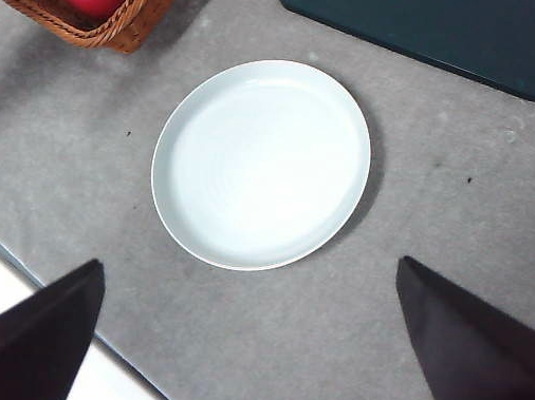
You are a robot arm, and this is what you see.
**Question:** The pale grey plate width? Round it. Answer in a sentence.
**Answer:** The real-world width of the pale grey plate is close to 19 centimeters.

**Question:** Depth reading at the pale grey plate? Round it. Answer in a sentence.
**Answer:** The camera is separated from the pale grey plate by 40 centimeters.

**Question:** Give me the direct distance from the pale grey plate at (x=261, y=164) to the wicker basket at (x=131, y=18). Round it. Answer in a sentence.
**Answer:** The distance separating the pale grey plate and the wicker basket is roughly 18 centimeters.

